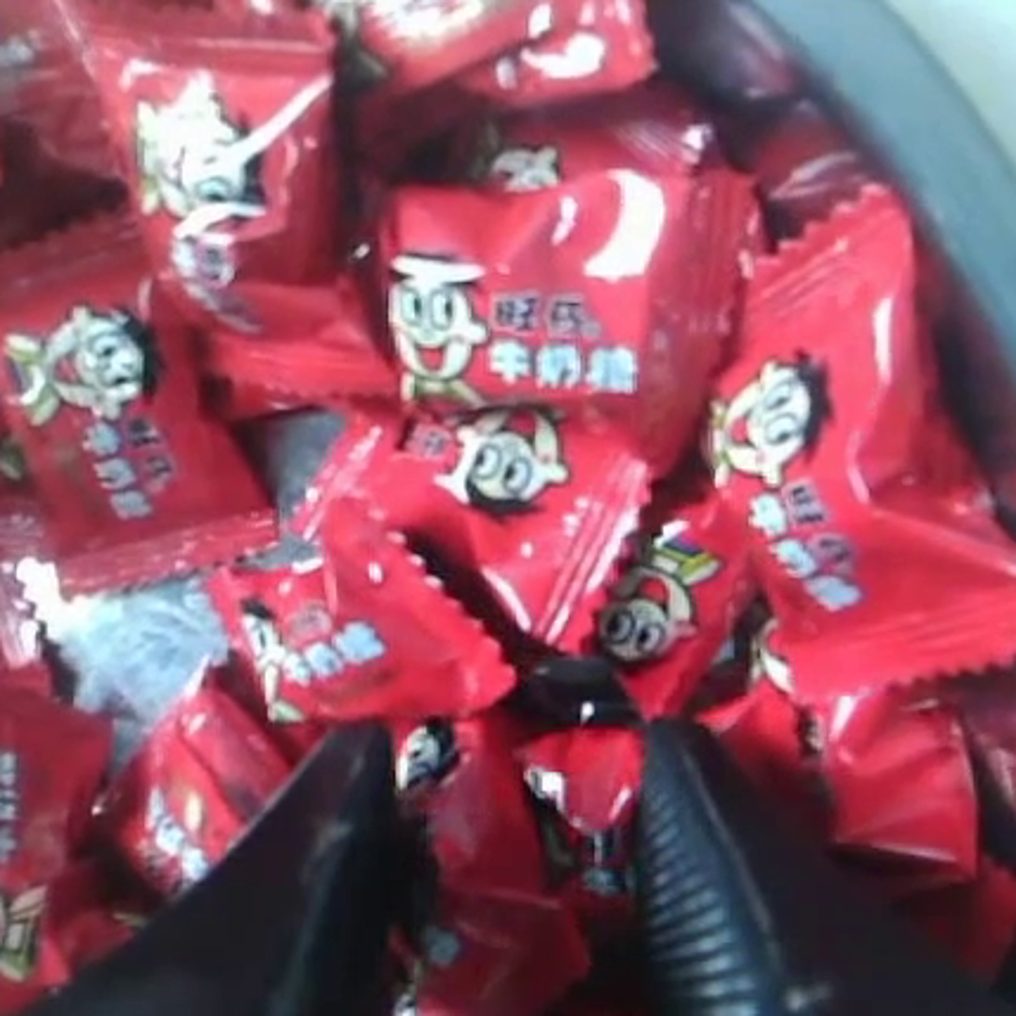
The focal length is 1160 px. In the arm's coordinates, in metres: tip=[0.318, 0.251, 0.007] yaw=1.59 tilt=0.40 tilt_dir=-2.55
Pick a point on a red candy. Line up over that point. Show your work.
Red candy: pixel (896, 579)
Spot straight below the gripper: (521, 805)
Gap right in the picture: about 0.035 m
Gap up in the picture: about 0.025 m
Picture right, in the arm's axes = (cos(yaw), sin(yaw)) = (cos(1.59), sin(1.59)) = (-0.019, 1.000)
Picture up, in the arm's axes = (-sin(yaw), cos(yaw)) = (-1.000, -0.019)
Move = gap right * picture right + gap up * picture up = 0.035 * (-0.019, 1.000) + 0.025 * (-1.000, -0.019) = (-0.026, 0.035) m
Target = tip + move = (0.318, 0.251) + (-0.026, 0.035) = (0.292, 0.286) m
Distance to move = sqrt((-0.026)^2 + 0.035^2) = 0.044 m
Already lined up (within 0.02 m)? 0.044 >= 0.02, so no
